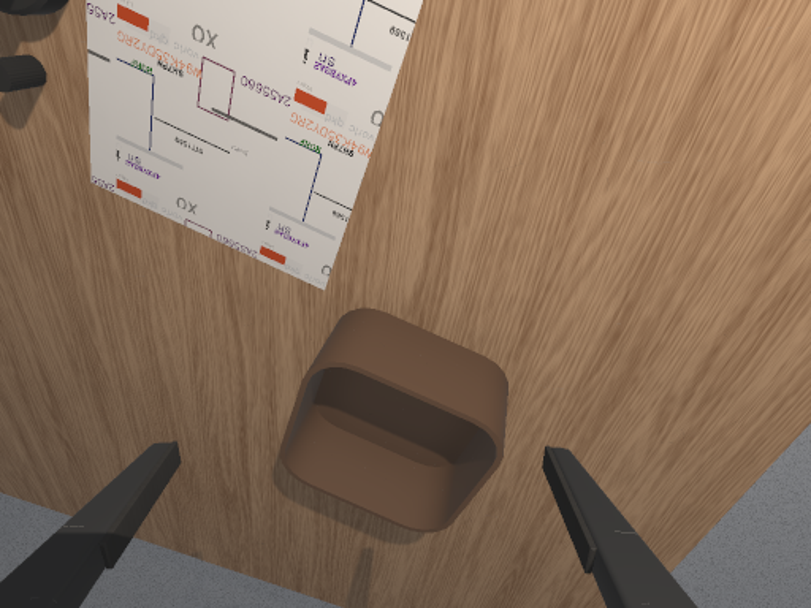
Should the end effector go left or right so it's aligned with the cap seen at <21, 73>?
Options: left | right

left

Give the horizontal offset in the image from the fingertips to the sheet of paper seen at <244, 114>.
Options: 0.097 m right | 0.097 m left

0.097 m left

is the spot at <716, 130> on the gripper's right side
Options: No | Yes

Yes

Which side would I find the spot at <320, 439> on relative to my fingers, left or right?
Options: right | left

left

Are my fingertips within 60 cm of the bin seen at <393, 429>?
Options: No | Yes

Yes

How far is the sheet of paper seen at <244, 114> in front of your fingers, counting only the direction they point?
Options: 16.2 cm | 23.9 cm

23.9 cm

